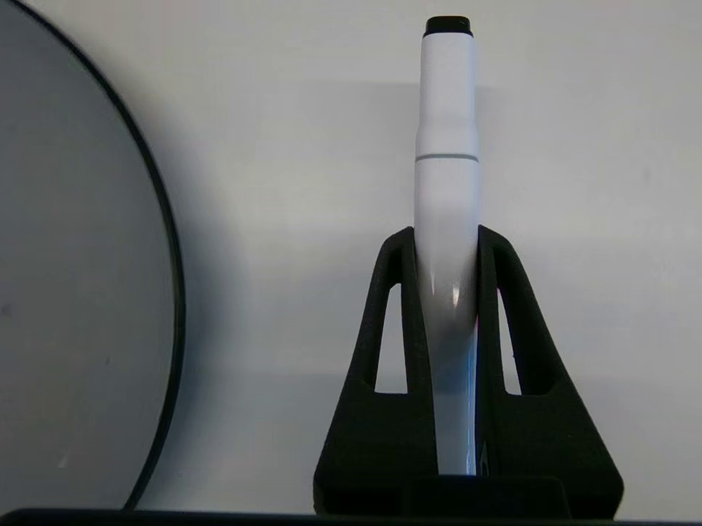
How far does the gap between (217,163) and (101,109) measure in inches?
1.79

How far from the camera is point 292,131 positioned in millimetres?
182

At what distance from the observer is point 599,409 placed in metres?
0.163

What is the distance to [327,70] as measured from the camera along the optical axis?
0.181 metres

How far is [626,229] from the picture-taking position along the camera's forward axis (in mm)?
166

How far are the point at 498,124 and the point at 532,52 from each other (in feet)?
0.100

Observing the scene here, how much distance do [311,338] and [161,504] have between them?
3.18 inches

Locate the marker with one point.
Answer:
(447, 132)

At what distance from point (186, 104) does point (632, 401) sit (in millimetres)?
200

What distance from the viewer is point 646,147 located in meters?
0.167

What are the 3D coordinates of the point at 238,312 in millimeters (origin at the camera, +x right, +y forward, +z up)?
(-41, 181, -18)

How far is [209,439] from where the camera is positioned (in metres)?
0.178

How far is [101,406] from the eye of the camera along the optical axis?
0.174m

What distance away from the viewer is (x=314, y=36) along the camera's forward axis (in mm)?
181

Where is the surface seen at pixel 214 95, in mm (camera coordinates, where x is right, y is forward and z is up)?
(-51, 185, 64)
